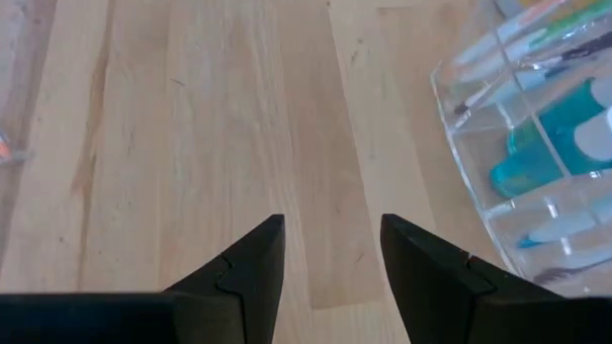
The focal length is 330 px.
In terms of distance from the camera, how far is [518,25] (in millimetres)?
209

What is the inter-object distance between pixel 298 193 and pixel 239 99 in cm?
8.8

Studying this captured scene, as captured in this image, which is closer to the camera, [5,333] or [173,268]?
[5,333]

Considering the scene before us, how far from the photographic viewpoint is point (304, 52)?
0.27 metres

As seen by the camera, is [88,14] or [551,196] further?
[88,14]

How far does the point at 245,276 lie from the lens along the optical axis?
0.209 ft

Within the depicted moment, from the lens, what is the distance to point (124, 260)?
7.94 inches

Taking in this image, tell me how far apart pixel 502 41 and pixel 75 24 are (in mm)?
326

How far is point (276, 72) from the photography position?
264mm

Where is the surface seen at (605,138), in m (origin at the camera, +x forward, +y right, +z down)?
(0.160, 0.146, -0.016)

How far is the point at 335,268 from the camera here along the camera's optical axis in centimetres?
21.2

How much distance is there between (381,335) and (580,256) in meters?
0.14

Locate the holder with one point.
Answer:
(542, 160)

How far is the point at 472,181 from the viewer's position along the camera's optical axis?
0.796 ft

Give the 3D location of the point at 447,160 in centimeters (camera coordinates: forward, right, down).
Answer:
(24.8, 10.7, -0.9)

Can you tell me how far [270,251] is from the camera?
7.8 cm

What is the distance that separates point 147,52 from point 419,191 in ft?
0.78
